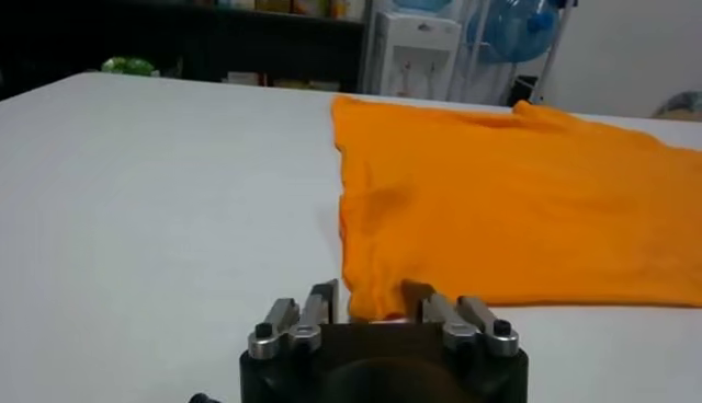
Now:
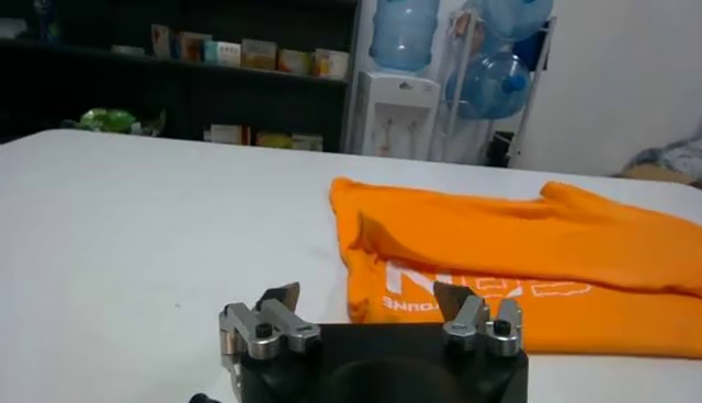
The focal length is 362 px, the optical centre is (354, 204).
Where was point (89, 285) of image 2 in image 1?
[145, 200]
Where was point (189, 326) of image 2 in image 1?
[232, 231]
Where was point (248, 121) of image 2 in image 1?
[264, 68]
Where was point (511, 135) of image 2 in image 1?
[534, 79]
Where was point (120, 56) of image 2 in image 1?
[136, 1]
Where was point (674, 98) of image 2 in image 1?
out of view
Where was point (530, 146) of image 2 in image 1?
[553, 91]
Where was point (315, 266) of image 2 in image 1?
[337, 189]
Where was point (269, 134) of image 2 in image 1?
[285, 81]
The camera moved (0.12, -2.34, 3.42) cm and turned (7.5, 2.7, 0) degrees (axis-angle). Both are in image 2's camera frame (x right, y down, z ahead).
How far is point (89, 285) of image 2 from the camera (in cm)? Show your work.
Match in image 1: (145, 200)
Lens distortion: small
Without the rotation = (145, 200) rotated by (-7.5, -2.7, 0) degrees = (120, 248)
Shift in y = 248 − 285 = -37 px
Pixels from centre = 248 − 204 = 44 px
Depth = (focal length × move down − pixels from centre × move ahead) / shift = (362 × (-2.34) − 44 × 3.42) / (-37) = (-847.08 − 150.48) / (-37) = -997.56 / (-37) = 27.0 cm
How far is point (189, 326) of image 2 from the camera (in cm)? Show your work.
Match in image 1: (232, 231)
Lens distortion: small
Without the rotation = (232, 231) rotated by (-7.5, -2.7, 0) degrees = (210, 280)
Shift in y = 280 − 326 = -46 px
Pixels from centre = 280 − 204 = 76 px
Depth = (focal length × move down − pixels from centre × move ahead) / shift = (362 × (-2.34) − 76 × 3.42) / (-46) = (-847.08 − 259.92) / (-46) = -1107 / (-46) = 24.1 cm
